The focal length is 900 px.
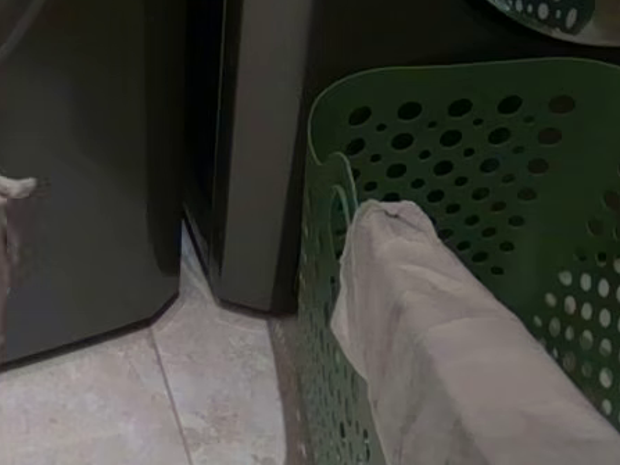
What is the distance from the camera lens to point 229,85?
0.709 m

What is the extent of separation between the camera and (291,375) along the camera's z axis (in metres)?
0.872

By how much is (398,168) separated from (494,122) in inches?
3.10

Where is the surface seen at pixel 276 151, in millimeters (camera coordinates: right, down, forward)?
(-30, -65, 746)

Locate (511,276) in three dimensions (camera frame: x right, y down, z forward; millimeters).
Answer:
(172, 40, 864)

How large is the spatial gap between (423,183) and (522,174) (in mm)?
79

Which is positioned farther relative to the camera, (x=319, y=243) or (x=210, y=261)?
(x=210, y=261)

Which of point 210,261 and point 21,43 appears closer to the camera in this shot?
point 21,43

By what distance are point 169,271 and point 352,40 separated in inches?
11.32

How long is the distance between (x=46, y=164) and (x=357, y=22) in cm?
24.9

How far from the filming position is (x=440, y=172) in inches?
30.69

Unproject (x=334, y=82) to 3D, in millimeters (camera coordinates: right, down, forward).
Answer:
(15, -113, 707)

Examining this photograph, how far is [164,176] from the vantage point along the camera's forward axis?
2.472ft

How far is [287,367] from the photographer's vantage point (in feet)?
2.880

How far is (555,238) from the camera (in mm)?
821

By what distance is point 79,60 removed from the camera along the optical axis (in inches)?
24.22

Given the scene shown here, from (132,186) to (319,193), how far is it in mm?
181

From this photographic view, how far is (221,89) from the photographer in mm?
718

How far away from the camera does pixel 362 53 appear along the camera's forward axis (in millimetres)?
693

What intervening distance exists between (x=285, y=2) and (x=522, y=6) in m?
0.169
